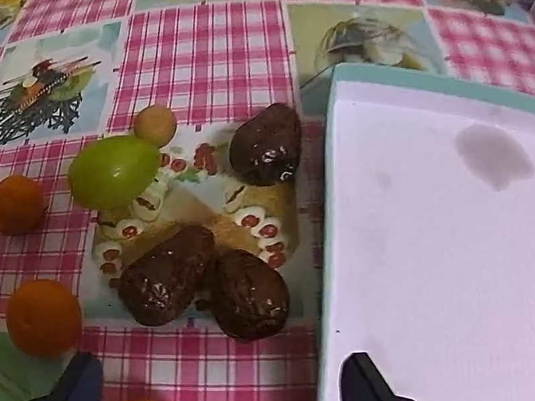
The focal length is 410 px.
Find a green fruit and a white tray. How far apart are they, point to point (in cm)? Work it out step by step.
Green fruit: at (110, 171), depth ≈ 19.7 cm
White tray: at (511, 261), depth ≈ 18.3 cm
Difference across the image ≈ 21.9 cm
Depth difference = 19.7 − 18.3 = 1.4 cm
Total distance = √(difference across the image² + depth difference²) = √(21.9² + 1.4²) = 21.9 cm
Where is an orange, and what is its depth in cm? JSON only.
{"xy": [43, 316], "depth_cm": 17.3}
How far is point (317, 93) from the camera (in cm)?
24.0
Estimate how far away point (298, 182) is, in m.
0.22
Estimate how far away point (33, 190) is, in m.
0.21
